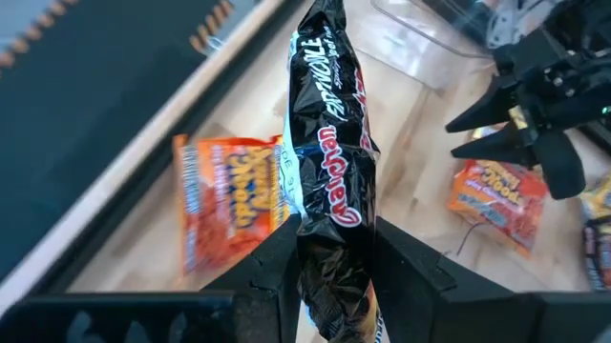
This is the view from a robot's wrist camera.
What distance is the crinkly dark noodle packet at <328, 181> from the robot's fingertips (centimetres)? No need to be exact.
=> About 2 cm
